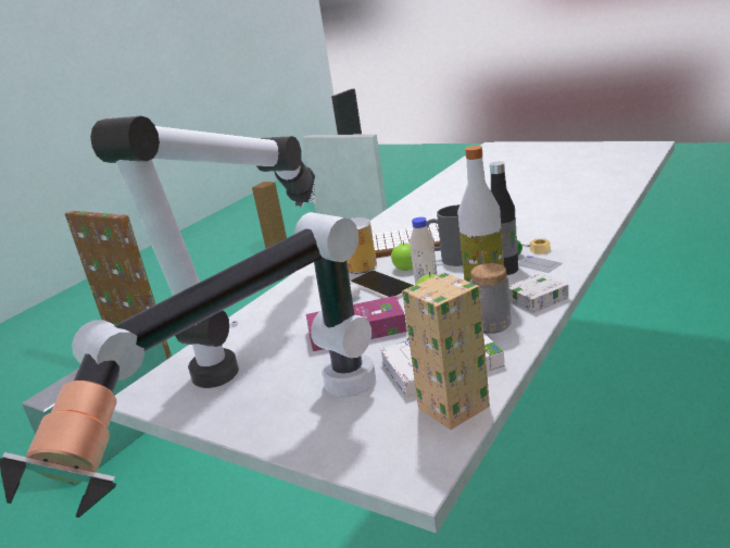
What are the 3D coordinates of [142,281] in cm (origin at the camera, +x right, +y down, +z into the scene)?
(-89.5, 2.9, 264.9)

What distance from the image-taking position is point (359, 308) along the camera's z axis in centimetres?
123.5

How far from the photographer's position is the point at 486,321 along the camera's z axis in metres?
1.14

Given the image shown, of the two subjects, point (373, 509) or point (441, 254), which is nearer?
point (373, 509)

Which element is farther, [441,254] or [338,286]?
[441,254]

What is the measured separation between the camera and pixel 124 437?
2497 millimetres

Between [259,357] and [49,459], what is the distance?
485 millimetres

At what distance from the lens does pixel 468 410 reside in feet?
3.07

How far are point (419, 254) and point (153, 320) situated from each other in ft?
2.00

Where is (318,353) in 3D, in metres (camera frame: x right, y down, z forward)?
(-0.082, 0.143, 1.176)

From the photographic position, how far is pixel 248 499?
2.15 metres

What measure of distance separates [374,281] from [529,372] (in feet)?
1.51

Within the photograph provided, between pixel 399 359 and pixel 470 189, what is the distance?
13.08 inches

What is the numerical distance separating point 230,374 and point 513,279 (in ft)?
1.94

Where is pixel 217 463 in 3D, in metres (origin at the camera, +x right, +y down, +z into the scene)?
(-0.524, 0.676, 2.340)

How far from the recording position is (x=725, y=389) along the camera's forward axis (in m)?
2.29

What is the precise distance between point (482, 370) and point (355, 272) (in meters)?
0.59

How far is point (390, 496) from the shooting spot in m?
0.83

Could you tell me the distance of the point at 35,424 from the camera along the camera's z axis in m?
2.29

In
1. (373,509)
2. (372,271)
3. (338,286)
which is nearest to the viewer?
(373,509)

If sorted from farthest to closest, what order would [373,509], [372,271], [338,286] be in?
[372,271] → [338,286] → [373,509]

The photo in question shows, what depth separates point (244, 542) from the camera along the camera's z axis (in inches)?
78.02
